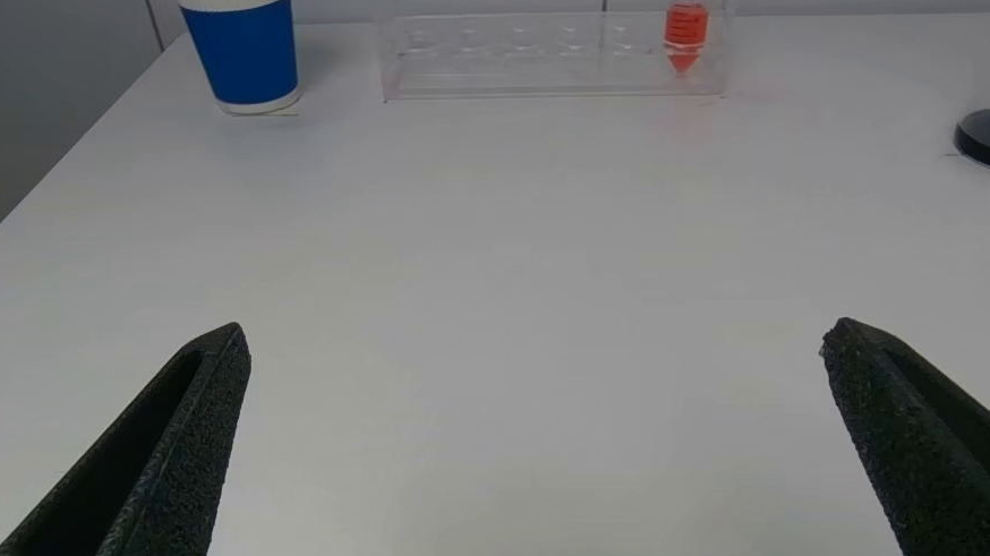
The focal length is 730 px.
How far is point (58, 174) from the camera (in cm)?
45.7
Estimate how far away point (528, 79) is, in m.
0.518
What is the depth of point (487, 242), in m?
0.390
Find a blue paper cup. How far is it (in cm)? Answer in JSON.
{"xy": [239, 33], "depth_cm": 46.2}
